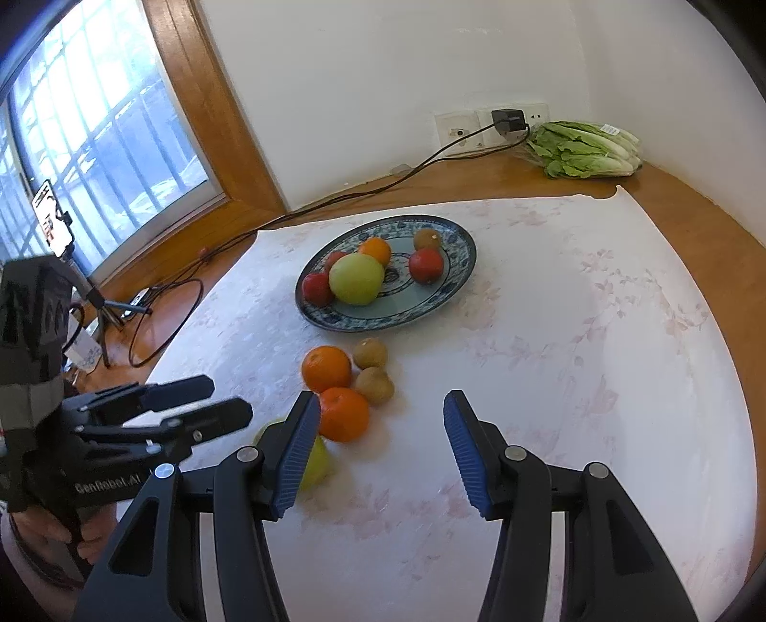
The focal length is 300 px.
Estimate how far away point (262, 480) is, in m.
0.07
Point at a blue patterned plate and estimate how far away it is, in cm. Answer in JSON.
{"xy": [402, 301], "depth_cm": 25.0}
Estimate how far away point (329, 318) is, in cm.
25.4
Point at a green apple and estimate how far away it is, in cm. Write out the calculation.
Location: (357, 275)
Opposite edges: (330, 272), (381, 285)
Span in the image = sqrt((381 - 330)^2 + (285 - 272)^2) = 53 px
Real span: about 4.5 cm
Depth = focal length * real span / span in the image = 300 * 4.5 / 53 = 25.5 cm
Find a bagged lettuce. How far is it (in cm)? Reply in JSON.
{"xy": [570, 148], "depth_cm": 33.5}
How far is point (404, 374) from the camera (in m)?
0.20
